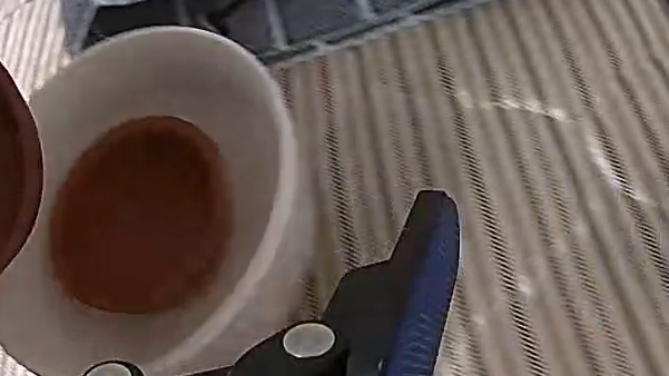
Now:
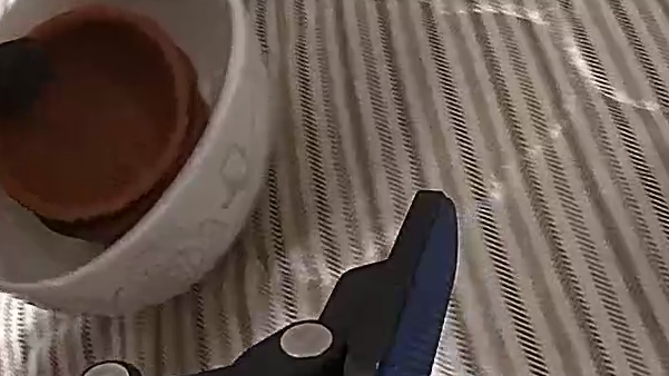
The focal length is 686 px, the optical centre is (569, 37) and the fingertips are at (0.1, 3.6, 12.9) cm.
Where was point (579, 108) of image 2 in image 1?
[601, 207]
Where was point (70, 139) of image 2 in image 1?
[105, 232]
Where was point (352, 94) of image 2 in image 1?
[383, 187]
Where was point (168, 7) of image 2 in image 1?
[205, 104]
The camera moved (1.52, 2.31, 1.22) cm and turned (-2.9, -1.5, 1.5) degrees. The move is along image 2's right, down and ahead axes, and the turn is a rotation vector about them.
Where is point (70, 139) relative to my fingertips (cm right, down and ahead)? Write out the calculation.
In image 1: (105, 232)
Lens distortion: too large to triangulate
Depth ≈ 16.0 cm
Right of the camera ≈ -14.6 cm
Down from the camera ≈ 3.0 cm
Offset = (right, down, depth) − fingertips = (-14.6, 3.0, 16.0) − (0.1, 3.6, 12.9) = (-14.7, -0.6, 3.1) cm
If I closed now, would that point be between the fingertips? no
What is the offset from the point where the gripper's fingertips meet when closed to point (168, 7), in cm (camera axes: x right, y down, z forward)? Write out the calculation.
In image 1: (205, 104)
Lens distortion: too large to triangulate
Depth ≈ 19.6 cm
Right of the camera ≈ -13.0 cm
Down from the camera ≈ -1.0 cm
Offset = (right, down, depth) − fingertips = (-13.0, -1.0, 19.6) − (0.1, 3.6, 12.9) = (-13.1, -4.6, 6.7) cm
If I closed now, would that point be between the fingertips? no
